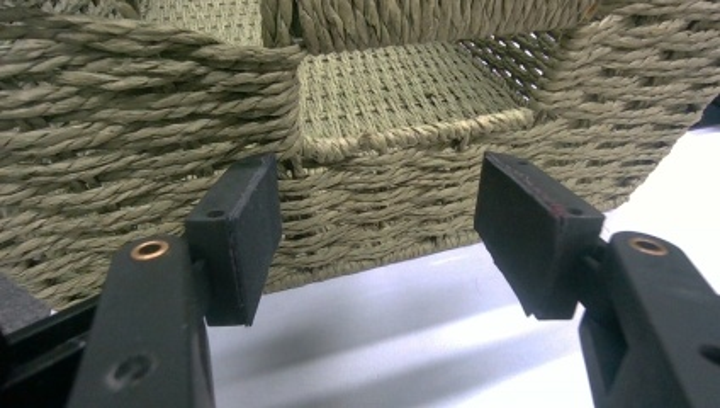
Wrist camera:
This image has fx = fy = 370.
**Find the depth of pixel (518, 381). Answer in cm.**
13.4 cm.

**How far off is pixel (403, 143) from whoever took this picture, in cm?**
11.7 cm.

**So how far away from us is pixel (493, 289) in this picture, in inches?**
6.3 in.

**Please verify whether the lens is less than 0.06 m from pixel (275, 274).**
Nope.

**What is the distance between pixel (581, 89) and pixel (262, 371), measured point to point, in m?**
0.148 m.

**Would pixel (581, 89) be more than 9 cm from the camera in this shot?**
Yep.

